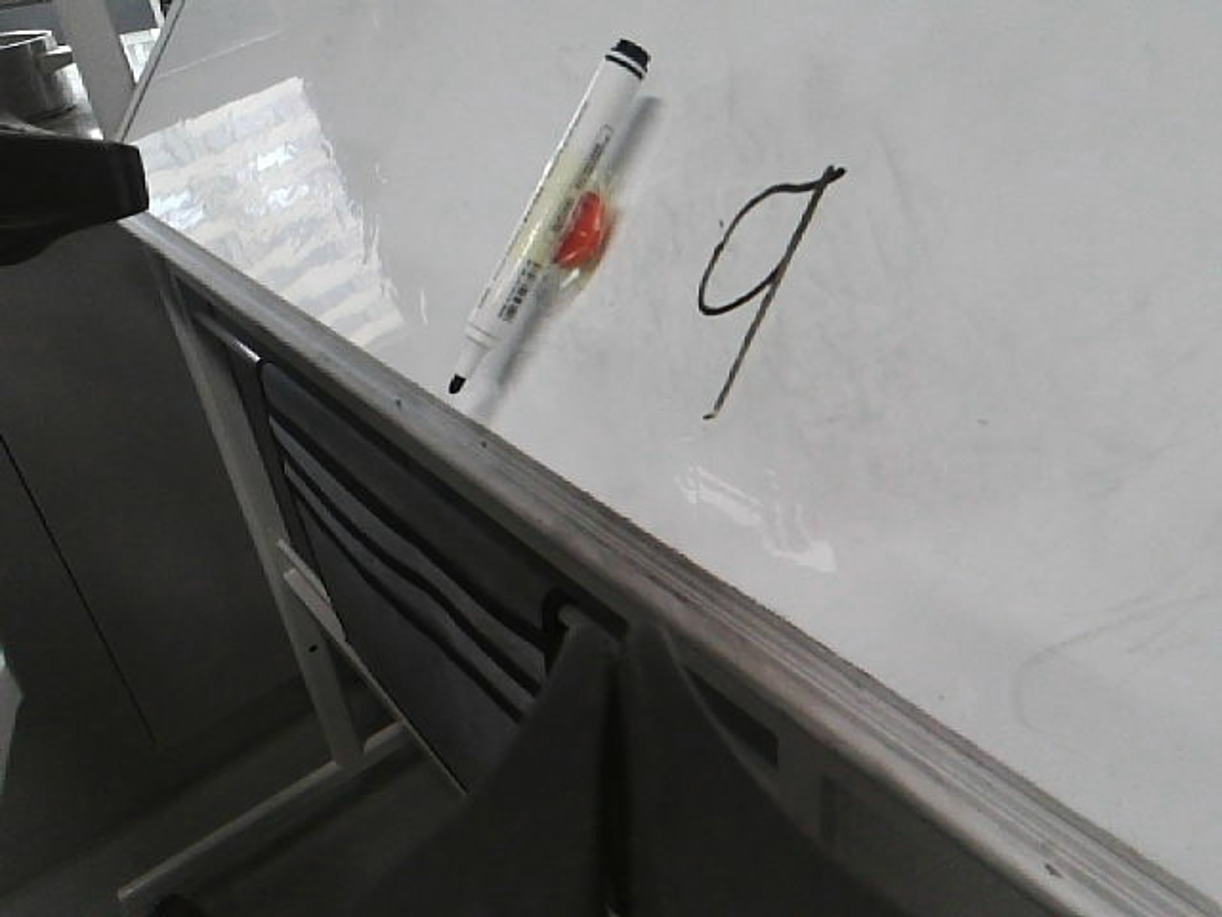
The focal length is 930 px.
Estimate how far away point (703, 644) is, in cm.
25.9
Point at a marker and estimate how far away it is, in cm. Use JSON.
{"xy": [608, 96], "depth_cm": 32.3}
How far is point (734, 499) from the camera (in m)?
0.273
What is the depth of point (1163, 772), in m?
0.187
